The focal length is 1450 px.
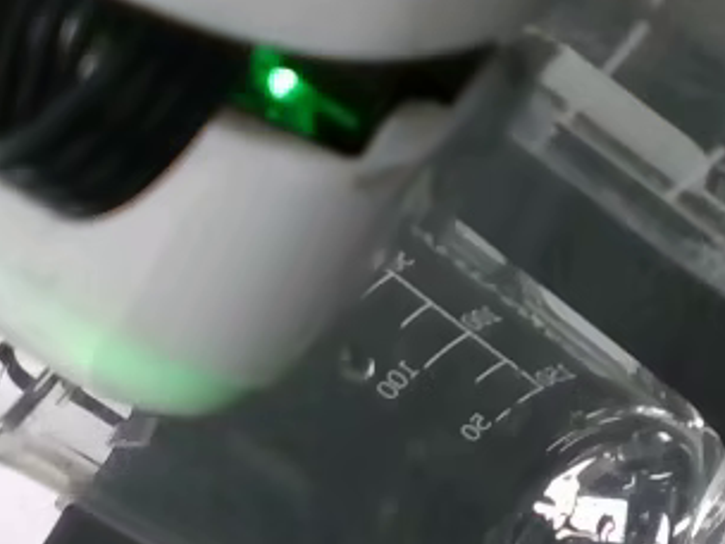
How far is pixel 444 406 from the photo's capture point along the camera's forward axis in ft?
0.752

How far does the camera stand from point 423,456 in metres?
0.230

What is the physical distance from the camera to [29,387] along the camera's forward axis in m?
0.183

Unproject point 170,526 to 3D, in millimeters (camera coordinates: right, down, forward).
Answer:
(-26, 34, 198)

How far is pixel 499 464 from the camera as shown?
23.6 centimetres

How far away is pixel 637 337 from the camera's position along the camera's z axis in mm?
272

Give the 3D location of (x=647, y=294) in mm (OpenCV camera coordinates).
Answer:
(55, 4, 279)

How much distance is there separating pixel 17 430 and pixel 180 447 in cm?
2.3

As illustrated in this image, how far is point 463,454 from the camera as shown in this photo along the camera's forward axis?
0.763 ft

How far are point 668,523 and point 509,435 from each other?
0.099 feet

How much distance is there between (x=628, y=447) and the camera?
23.1cm

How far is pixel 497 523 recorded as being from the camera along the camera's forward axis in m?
0.238

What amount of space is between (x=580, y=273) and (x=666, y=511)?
0.310 feet

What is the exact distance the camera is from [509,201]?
0.363m

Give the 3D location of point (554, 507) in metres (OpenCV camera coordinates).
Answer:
(0.031, 0.039, 0.236)
